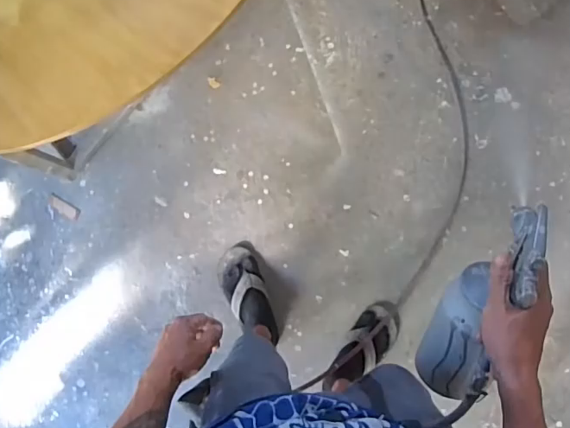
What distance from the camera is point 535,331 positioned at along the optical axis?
434 millimetres

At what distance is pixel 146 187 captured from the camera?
1.390 m

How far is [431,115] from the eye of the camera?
130.3 centimetres

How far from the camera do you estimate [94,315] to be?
1382mm

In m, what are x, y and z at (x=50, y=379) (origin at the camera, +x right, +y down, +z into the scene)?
(-0.678, 0.485, 1.372)

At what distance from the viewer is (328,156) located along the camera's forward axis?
132.5 cm

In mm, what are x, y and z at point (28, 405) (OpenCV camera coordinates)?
(-755, 573, 1359)

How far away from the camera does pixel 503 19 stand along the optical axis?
4.302 ft

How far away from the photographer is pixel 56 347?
138.4 centimetres

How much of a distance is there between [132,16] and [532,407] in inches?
31.94

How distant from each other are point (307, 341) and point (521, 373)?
912 mm

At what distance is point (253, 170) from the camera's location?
4.422ft

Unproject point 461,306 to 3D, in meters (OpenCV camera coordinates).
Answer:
(0.189, 0.103, 0.548)

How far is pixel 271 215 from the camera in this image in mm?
1334
